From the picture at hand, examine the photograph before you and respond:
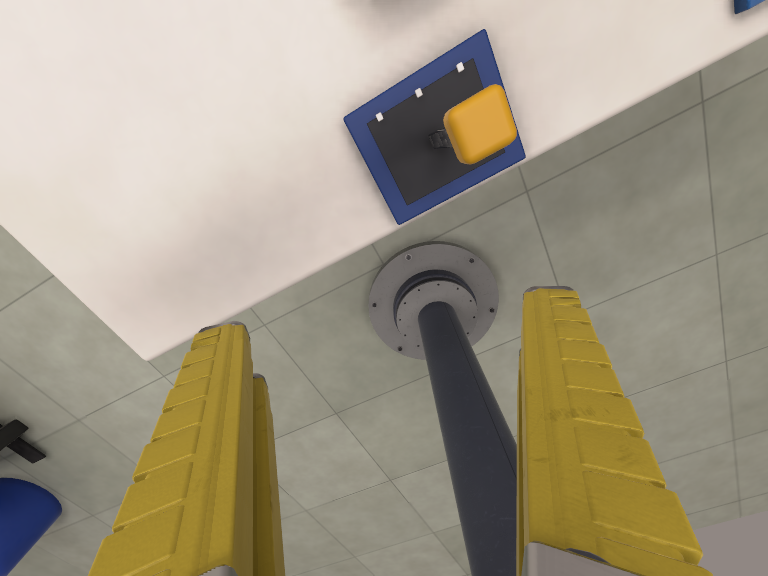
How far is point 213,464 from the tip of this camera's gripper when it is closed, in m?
0.09

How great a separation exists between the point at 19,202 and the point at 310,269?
0.36 metres

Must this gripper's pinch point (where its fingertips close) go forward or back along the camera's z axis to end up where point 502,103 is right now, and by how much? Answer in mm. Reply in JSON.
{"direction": "forward", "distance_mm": 24}

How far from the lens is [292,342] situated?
1.38m

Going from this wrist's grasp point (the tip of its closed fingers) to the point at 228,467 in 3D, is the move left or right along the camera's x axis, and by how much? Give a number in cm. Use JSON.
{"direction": "left", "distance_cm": 3.7}

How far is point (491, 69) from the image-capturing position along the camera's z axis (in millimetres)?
300

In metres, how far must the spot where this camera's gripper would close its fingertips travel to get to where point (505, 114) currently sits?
0.14

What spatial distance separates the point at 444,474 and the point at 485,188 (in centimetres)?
158.5

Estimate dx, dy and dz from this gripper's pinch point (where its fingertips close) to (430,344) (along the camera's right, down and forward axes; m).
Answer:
(0.143, 0.149, 0.796)

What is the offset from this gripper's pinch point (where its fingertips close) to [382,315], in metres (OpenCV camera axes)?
(-0.007, 0.089, 1.127)

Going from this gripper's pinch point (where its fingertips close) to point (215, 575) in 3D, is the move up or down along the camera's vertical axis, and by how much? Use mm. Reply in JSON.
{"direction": "down", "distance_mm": 20}

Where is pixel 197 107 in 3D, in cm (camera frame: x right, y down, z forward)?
(-20.2, -19.6, 32.8)

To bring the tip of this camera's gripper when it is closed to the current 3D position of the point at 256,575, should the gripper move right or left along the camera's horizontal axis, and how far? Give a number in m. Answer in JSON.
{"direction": "left", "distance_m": 0.033}

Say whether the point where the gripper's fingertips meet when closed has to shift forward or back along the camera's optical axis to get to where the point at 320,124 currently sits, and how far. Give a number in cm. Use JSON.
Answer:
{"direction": "forward", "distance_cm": 19.1}

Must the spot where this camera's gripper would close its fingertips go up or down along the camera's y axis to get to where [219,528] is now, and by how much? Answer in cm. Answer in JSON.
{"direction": "down", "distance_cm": 2.0}

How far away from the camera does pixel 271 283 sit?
0.41 m

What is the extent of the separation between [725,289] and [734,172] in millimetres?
498

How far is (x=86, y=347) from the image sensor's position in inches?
54.52

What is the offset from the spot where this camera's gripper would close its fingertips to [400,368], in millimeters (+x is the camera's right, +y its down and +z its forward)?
(78, 357, 1298)

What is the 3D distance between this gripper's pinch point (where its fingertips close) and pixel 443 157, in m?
0.26
